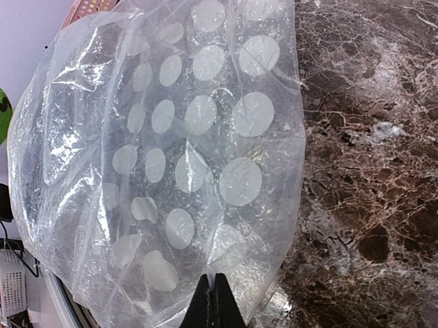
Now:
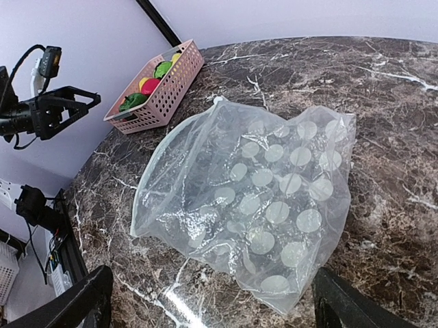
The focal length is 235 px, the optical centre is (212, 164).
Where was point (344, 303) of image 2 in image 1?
on the gripper
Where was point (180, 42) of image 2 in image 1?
out of view
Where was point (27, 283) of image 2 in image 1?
[32, 280]
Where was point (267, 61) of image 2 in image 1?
out of view
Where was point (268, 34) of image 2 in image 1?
out of view
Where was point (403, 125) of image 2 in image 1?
out of view
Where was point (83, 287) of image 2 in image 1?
on the gripper
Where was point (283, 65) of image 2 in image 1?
out of view
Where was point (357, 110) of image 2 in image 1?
out of view
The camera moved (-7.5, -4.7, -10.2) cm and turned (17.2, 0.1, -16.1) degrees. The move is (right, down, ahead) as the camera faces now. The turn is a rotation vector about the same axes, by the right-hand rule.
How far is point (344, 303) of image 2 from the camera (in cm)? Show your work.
Match in image 1: it moves with the camera, so can't triangulate
Estimated depth ≈ 6.6 cm
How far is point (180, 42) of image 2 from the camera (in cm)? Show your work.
Match in image 1: out of view, so can't triangulate
Estimated depth ≈ 86.8 cm
